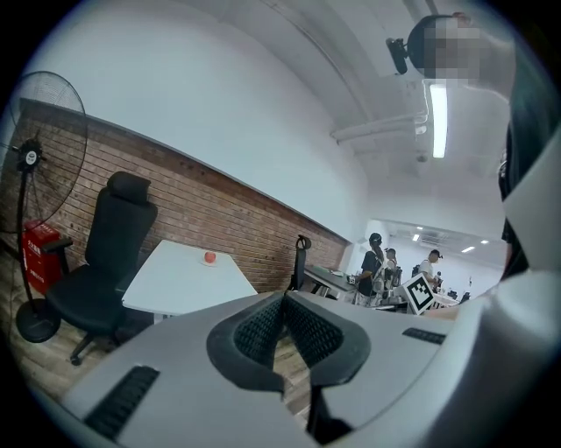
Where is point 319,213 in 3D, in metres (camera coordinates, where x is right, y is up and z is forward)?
(0.522, 0.177, 1.836)

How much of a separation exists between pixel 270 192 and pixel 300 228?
772 millimetres

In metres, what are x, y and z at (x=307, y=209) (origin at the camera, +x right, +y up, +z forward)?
(0.313, 0.205, 1.666)

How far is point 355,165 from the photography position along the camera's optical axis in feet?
7.878

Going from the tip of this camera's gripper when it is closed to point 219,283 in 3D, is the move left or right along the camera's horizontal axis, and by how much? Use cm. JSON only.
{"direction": "left", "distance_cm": 36.5}

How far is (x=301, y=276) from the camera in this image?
145.0 centimetres

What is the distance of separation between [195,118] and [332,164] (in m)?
1.841

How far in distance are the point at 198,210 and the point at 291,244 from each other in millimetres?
1204

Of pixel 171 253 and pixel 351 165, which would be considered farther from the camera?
pixel 351 165

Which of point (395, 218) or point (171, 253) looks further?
point (395, 218)

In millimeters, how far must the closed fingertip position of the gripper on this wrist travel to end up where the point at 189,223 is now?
1192

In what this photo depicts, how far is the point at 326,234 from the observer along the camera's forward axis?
230.0cm

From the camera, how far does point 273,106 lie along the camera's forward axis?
3.657ft

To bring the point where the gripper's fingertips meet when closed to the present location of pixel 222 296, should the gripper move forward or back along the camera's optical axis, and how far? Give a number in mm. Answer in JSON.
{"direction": "forward", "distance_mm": 460}

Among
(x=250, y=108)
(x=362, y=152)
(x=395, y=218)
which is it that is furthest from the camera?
(x=395, y=218)

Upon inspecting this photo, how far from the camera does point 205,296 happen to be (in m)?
0.513

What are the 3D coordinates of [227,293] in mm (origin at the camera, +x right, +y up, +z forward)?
(-283, -350, 607)

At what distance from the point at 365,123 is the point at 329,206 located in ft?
4.264

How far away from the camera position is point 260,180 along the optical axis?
1.201 meters

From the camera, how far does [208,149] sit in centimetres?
86.9

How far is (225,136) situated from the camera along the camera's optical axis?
927 mm

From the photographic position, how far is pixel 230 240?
4.110 feet

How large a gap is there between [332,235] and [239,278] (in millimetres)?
2059

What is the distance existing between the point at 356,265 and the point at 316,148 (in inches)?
120.31

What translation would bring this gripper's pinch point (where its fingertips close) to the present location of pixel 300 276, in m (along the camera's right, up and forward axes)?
(0.186, -0.509, 1.297)

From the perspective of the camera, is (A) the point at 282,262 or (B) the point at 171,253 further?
(A) the point at 282,262

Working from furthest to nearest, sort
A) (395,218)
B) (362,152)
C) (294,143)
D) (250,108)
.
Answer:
(395,218) → (362,152) → (294,143) → (250,108)
